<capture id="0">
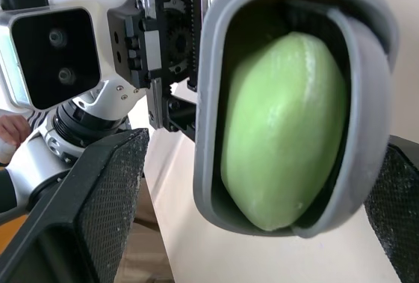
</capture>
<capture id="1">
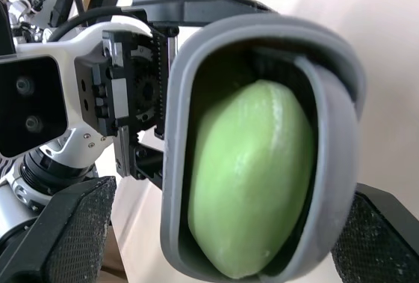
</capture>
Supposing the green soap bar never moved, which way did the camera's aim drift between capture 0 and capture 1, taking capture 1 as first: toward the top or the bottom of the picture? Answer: The bottom
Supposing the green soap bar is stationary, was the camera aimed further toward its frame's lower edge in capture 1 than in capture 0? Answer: No
